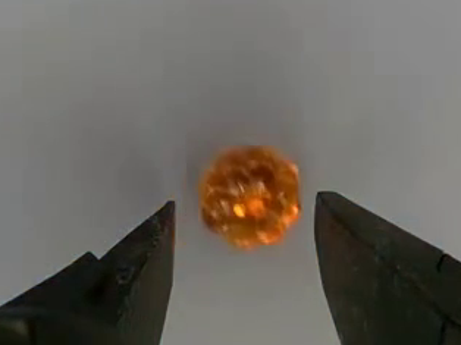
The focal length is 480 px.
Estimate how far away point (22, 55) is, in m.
0.108
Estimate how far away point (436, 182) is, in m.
0.126
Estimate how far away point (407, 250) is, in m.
0.074
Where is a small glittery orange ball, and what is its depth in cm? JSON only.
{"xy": [251, 197], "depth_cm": 10.9}
